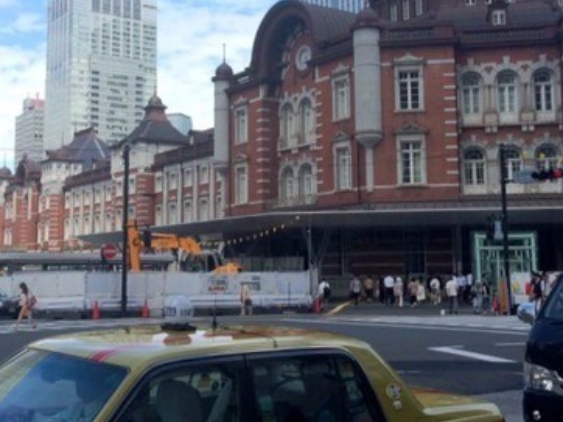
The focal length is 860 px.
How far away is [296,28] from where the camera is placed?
159 ft

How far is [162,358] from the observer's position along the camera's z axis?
4190 mm

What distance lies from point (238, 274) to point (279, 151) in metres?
13.8

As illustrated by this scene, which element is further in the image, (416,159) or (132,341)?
(416,159)

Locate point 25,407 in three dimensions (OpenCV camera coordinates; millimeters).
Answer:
(-1255, 958, 4278)

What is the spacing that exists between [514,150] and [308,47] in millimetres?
12505

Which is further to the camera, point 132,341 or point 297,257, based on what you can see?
point 297,257

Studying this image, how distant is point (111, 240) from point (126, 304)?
24854 mm

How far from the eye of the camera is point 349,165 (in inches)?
1689

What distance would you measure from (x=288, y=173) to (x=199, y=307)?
545 inches

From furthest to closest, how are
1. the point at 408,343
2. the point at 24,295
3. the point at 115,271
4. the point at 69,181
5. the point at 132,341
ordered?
the point at 69,181
the point at 115,271
the point at 24,295
the point at 408,343
the point at 132,341

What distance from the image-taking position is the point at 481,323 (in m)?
27.3

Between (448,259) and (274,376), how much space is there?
38.2m

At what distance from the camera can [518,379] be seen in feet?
45.2

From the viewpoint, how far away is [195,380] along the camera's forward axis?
169 inches

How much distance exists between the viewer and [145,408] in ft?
13.3

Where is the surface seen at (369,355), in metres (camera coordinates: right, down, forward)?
(0.50, 0.83, 5.03)

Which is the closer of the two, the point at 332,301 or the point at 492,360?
the point at 492,360

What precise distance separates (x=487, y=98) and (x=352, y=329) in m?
20.6

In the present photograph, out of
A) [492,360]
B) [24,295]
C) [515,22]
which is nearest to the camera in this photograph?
[492,360]

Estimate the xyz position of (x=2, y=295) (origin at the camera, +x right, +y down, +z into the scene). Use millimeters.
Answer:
(-11317, 3393, 35019)

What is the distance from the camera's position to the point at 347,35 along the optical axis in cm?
4331

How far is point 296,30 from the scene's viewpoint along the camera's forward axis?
4862cm
